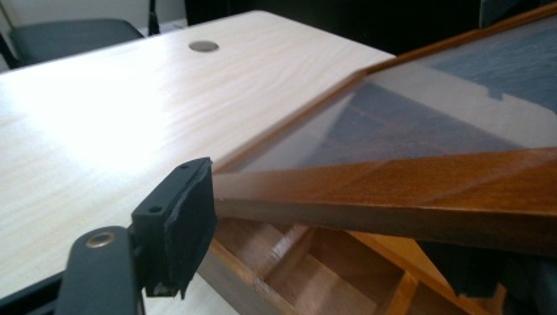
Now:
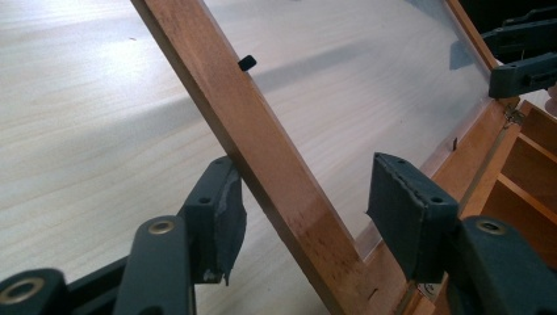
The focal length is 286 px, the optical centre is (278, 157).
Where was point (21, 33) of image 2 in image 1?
[3, 121]
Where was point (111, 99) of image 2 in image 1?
[65, 148]
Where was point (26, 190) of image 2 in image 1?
[12, 210]
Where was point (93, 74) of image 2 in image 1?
[53, 136]
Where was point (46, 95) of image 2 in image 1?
[22, 155]
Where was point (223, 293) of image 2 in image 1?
hidden
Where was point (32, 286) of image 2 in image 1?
on the gripper
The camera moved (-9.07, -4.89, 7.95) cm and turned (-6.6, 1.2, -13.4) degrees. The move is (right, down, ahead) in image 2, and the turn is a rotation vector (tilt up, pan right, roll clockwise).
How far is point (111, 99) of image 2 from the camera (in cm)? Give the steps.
Match in image 1: (65, 148)
Lens distortion: small
Corrected for the turn = (65, 148) rotated by (6.6, -1.2, 13.4) degrees = (63, 63)
Parallax in x = 63 - 111 = -48 px
Pixels from centre = 63 - 278 = -215 px
Depth = (focal length × move right - pixels from centre × move ahead) / parallax = (286 × (-9.07) - (-215) × 7.95) / (-48) = (-2594.02 - (-1709.25)) / (-48) = -884.77 / (-48) = 18.4 cm
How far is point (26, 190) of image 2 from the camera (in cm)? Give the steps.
Match in image 1: (12, 210)
Lens distortion: small
Corrected for the turn = (12, 210) rotated by (6.6, -1.2, 13.4) degrees = (0, 113)
Parallax in y = 113 - 190 = -77 px
Pixels from centre = 113 - 157 = -44 px
Depth = (focal length × move down - pixels from centre × move ahead) / parallax = (286 × (-4.89) - (-44) × 7.95) / (-77) = (-1398.54 - (-349.8)) / (-77) = -1048.74 / (-77) = 13.6 cm
